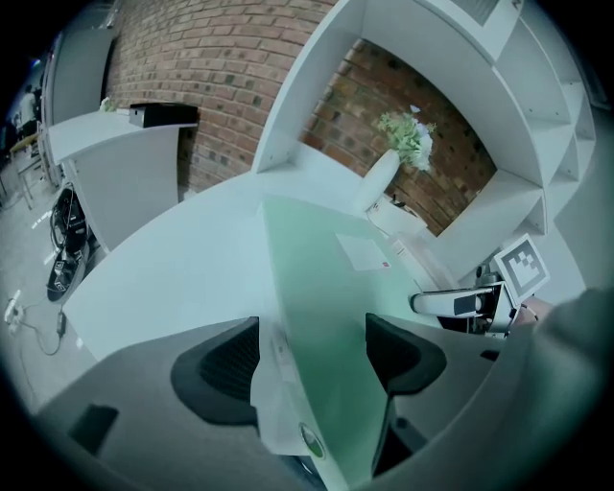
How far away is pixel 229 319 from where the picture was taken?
0.335ft

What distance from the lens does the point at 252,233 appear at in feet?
0.585

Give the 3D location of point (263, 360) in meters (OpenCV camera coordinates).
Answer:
(-0.038, 0.089, 0.093)

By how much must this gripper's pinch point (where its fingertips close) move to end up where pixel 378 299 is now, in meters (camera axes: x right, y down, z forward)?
(0.063, 0.004, 0.032)

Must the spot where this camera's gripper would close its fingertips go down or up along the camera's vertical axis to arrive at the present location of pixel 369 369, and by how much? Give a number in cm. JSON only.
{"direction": "down", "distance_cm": 3.2}

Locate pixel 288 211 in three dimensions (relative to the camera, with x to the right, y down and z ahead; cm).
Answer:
(-2.9, -4.1, 17.1)

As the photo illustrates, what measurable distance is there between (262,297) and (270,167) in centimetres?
34.3

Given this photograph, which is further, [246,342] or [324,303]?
[324,303]

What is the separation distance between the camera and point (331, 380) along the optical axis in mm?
78

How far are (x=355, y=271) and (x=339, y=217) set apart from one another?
106 mm

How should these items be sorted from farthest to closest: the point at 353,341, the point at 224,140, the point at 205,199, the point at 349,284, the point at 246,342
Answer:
the point at 224,140 → the point at 205,199 → the point at 349,284 → the point at 353,341 → the point at 246,342

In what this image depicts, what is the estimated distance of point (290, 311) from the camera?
9.2 cm

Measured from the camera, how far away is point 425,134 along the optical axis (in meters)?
0.237

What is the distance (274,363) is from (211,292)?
80mm

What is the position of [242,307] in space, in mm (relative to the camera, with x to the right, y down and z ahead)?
(-61, 54, 114)

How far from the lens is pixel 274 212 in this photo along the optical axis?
0.521 feet

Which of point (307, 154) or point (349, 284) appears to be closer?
point (349, 284)

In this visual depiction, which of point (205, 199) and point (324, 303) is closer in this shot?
point (324, 303)

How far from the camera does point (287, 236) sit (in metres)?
0.141

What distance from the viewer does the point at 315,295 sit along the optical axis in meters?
0.098

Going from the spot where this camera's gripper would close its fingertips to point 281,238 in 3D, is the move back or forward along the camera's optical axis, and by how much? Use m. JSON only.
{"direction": "forward", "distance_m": 0.025}

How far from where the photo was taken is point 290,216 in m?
0.167

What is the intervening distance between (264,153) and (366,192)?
298 millimetres

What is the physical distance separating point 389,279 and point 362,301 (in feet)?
0.302

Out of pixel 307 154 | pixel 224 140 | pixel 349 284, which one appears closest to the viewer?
pixel 349 284

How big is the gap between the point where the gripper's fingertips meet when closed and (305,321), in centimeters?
1.9

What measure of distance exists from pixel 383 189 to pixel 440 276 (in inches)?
11.11
